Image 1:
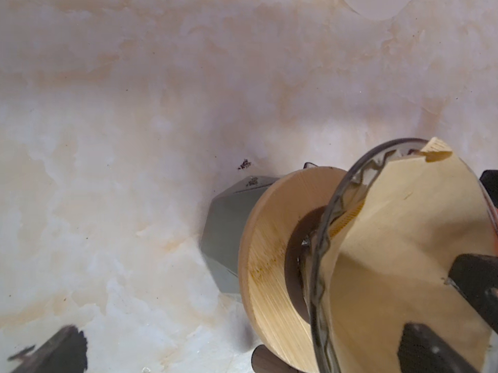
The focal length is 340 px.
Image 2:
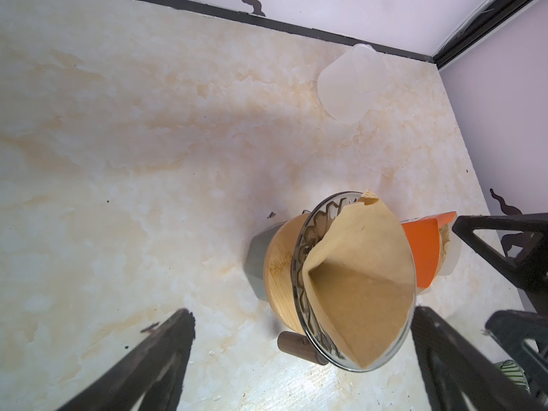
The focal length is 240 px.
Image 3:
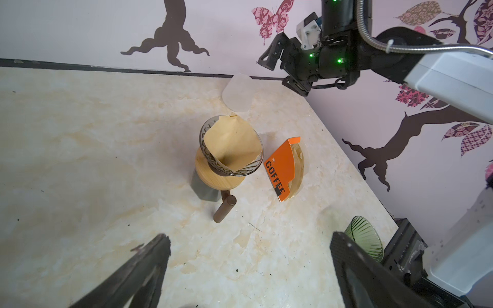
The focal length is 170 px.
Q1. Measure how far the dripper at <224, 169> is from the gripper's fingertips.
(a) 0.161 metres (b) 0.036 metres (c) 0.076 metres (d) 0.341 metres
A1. a

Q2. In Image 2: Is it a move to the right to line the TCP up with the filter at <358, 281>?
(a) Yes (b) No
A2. a

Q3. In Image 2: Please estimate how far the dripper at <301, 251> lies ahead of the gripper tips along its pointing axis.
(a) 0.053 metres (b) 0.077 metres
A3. a

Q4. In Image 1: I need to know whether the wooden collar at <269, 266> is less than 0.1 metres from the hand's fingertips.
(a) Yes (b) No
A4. a

